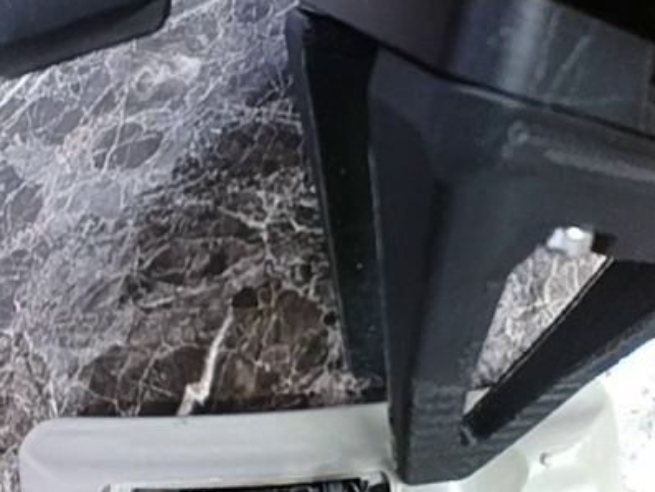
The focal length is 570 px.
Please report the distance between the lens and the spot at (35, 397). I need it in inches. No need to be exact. It's about 5 in away.
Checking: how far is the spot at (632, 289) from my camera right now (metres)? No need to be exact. Approximately 0.08 m.
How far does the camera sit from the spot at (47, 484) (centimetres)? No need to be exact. Roughly 10 cm from the viewpoint.
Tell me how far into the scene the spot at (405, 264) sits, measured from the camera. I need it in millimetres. 62 mm or so.
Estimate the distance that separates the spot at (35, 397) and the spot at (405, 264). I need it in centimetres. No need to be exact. That's roughly 11 cm.
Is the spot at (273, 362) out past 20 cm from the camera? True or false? false
